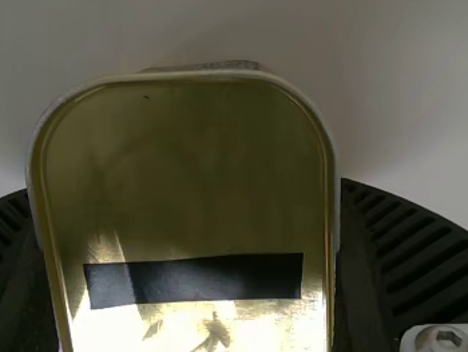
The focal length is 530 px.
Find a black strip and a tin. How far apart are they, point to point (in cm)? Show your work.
Black strip: pixel (270, 276), depth ≈ 9.5 cm
Tin: pixel (185, 186), depth ≈ 9.2 cm
Offset in the image plane ≈ 2.2 cm
Depth offset = 9.5 - 9.2 = 0.3 cm
Distance = sqrt(offset in the image plane^2 + depth offset^2) = sqrt(2.2^2 + 0.3^2) = 2.2 cm
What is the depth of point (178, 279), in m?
0.095
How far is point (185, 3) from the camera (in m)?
0.132
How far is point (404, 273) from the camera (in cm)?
8.4
